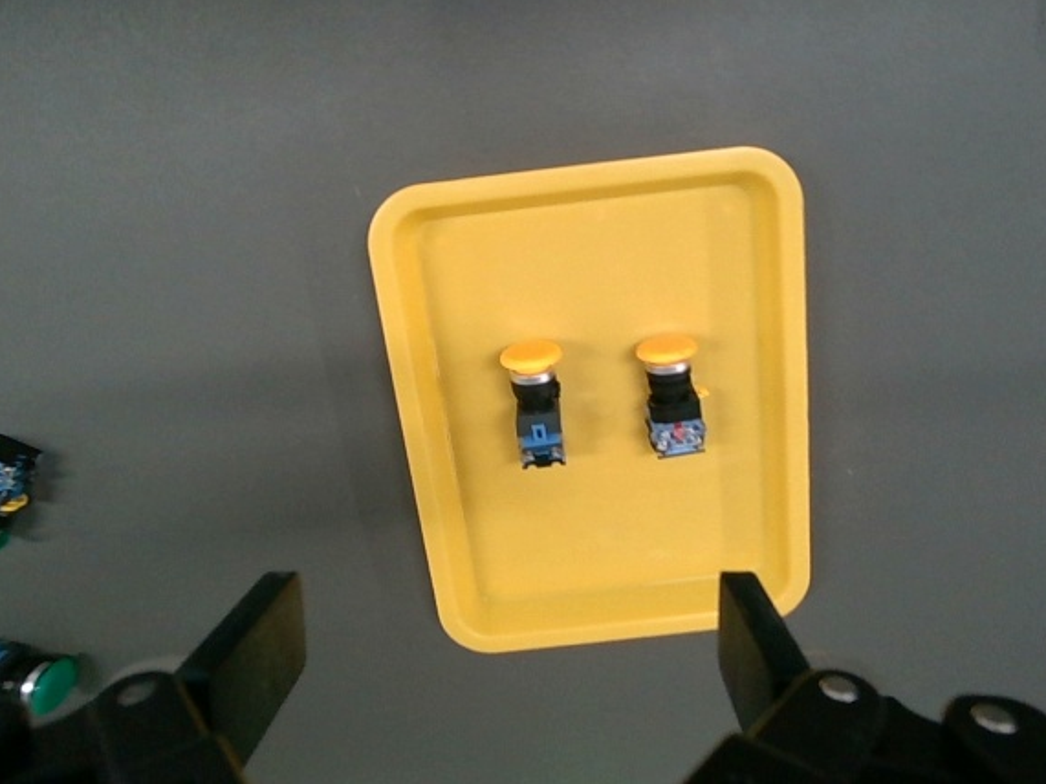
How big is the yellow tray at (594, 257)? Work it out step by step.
Real span ≈ 26.7 cm
Opposite edges: (401, 425), (805, 378)
Span in the image = √((805 - 401)² + (425 - 378)²) = 407 px
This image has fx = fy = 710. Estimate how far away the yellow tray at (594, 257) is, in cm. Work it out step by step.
Distance from the camera = focal length · real span / span in the image = 710 · 26.7 / 407 = 46.6 cm
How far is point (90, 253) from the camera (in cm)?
46.4
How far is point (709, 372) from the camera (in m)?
0.49
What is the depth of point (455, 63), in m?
0.43
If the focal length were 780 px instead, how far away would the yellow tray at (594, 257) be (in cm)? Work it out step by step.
Distance from the camera = focal length · real span / span in the image = 780 · 26.7 / 407 = 51.2 cm
